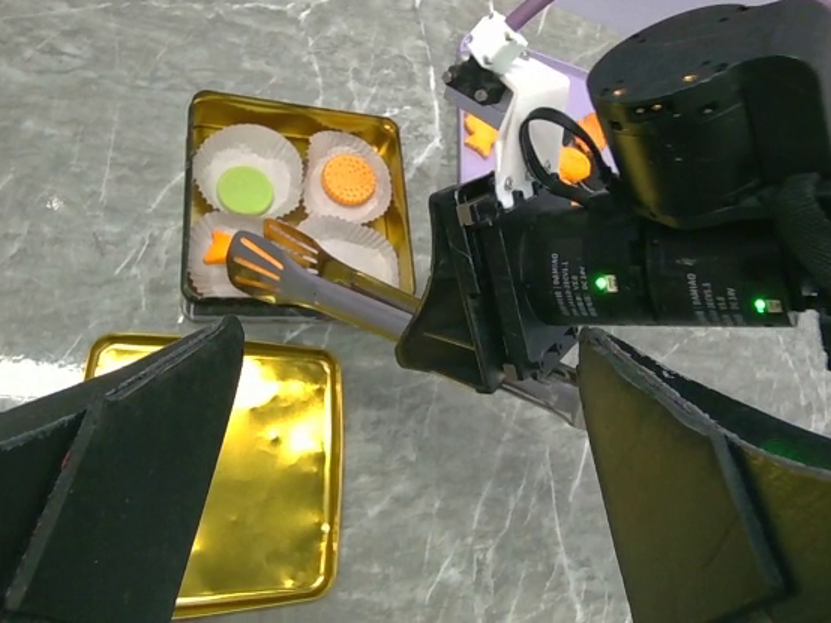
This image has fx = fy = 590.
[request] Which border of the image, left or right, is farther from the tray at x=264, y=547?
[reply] Right
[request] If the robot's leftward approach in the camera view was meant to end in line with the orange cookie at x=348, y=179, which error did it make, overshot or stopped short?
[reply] Stopped short
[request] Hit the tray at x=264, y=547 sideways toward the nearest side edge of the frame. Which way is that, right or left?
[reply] Left
